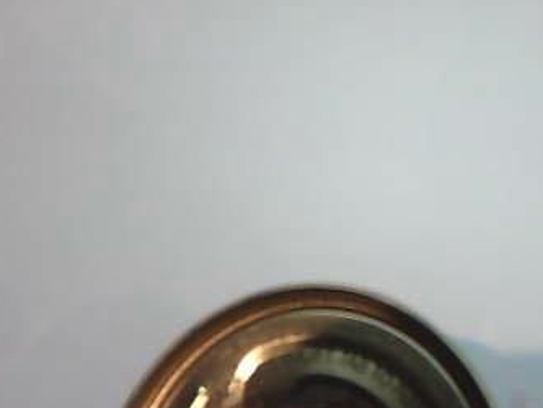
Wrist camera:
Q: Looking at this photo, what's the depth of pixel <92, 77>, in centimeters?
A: around 25.5 cm
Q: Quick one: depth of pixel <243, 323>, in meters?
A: around 0.104 m
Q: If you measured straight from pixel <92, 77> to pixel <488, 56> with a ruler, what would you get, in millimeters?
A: around 130 mm
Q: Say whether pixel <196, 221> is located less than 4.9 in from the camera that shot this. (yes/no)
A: no
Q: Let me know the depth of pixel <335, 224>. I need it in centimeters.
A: around 20.1 cm
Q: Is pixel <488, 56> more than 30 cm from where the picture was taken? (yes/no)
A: no
